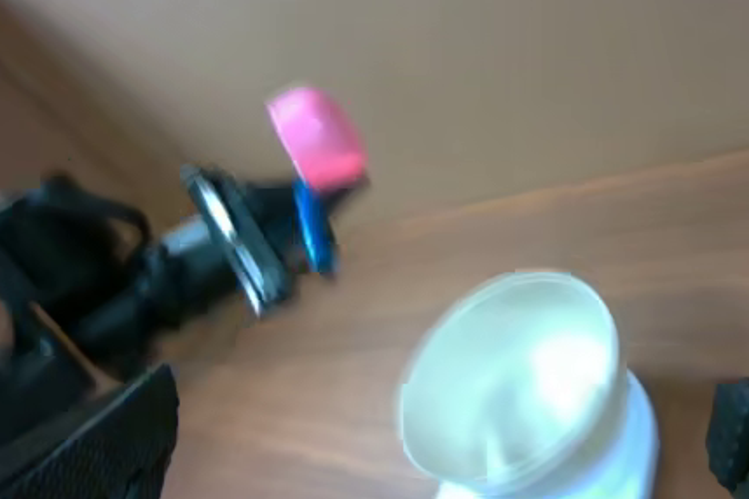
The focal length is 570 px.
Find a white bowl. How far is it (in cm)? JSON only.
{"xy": [515, 375], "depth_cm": 45.5}
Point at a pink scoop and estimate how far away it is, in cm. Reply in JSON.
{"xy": [313, 126], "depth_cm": 35.0}
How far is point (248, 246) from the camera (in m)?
0.34
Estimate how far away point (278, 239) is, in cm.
34.5
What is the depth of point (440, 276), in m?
0.70
